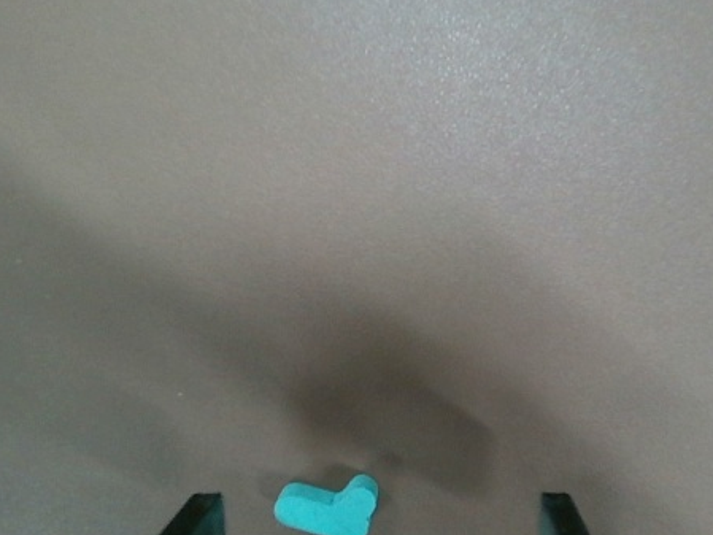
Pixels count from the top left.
Q: Check which of the spot at pixel (501, 35) and the spot at pixel (175, 448) is farther from the camera.
A: The spot at pixel (175, 448)
Q: What is the depth value of the spot at pixel (470, 62) in inches? Round it.
A: 6 inches
Q: Report the depth value at the spot at pixel (396, 156). In inches, please. Round it.
A: 6 inches
